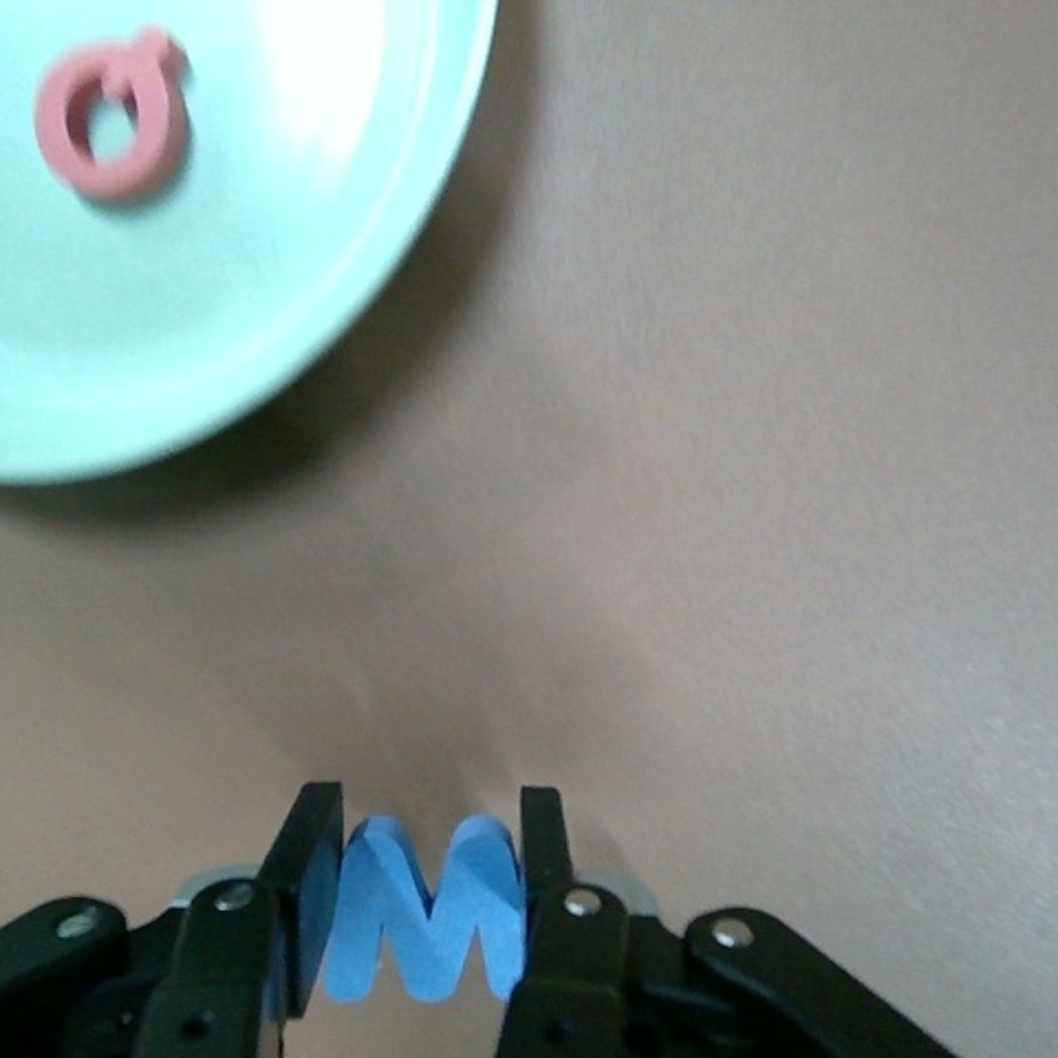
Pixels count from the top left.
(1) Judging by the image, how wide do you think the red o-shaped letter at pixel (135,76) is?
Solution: Just about 3.3 cm.
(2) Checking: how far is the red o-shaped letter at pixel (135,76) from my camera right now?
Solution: About 18.1 cm.
